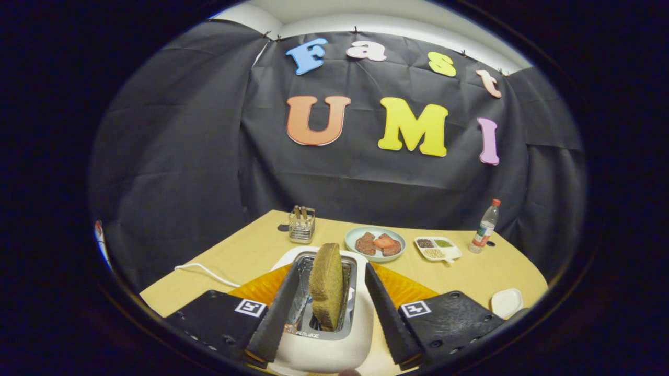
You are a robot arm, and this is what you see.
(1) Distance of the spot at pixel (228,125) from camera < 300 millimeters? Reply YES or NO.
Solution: NO
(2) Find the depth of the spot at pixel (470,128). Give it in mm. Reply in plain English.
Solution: About 621 millimeters.
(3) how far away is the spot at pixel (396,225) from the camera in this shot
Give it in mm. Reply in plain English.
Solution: It's roughly 785 millimeters from the lens.
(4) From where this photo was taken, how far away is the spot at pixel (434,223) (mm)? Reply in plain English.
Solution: About 760 millimeters from the camera.
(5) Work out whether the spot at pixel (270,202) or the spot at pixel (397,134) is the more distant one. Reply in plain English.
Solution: the spot at pixel (270,202)
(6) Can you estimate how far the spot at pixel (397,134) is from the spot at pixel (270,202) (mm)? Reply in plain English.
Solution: 743 millimeters or so.
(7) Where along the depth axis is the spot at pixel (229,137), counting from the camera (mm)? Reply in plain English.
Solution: Somewhere near 653 millimeters.
